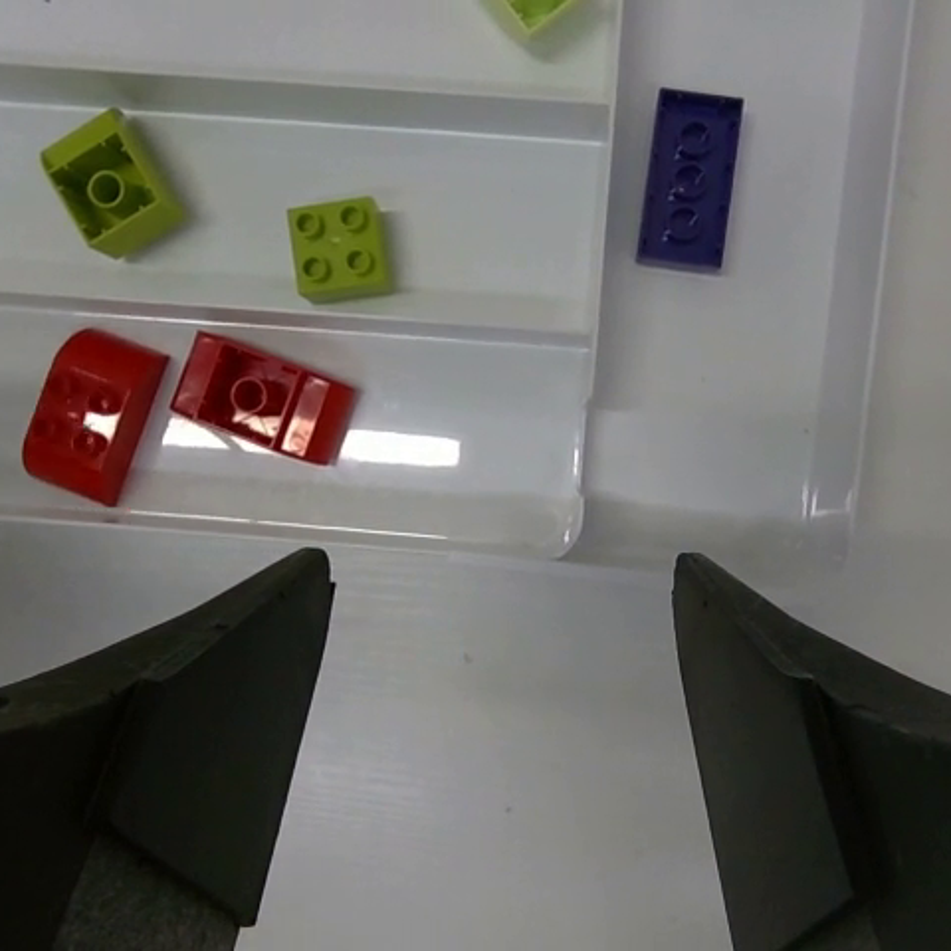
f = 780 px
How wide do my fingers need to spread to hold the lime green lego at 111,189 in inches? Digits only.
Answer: 1.4
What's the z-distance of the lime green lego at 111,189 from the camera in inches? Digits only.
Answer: 11.3
